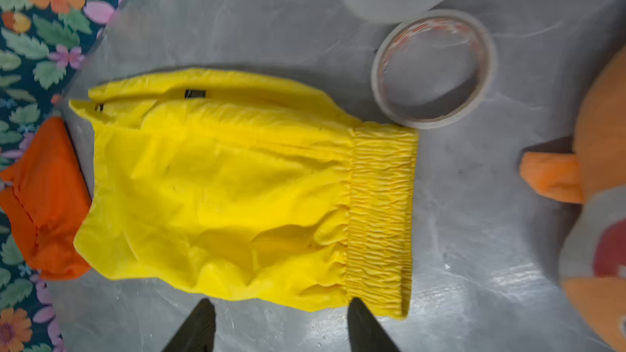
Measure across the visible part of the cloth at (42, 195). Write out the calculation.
Real size ~ 27.9 cm
Endpoints: (26, 149), (72, 278)
Size in the image = sqrt((72 - 26)**2 + (278 - 149)**2) = 137 px
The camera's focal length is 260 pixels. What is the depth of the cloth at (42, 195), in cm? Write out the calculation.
Depth = focal length * real size / size in the image = 260 * 27.9 / 137 = 52.9 cm
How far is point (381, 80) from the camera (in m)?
0.249
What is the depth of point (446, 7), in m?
0.225
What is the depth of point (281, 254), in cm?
27.7
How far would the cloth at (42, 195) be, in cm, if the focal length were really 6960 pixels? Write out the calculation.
Depth = focal length * real size / size in the image = 6960 * 27.9 / 137 = 1417.4 cm
